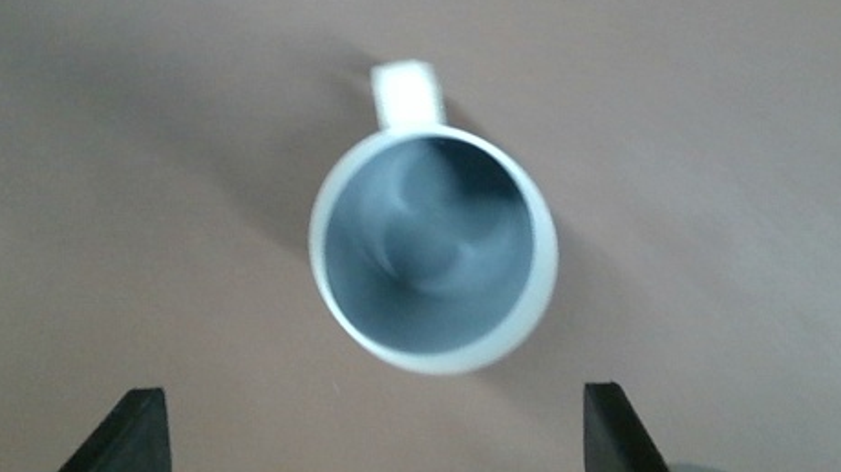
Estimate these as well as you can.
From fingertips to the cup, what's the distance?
170 mm
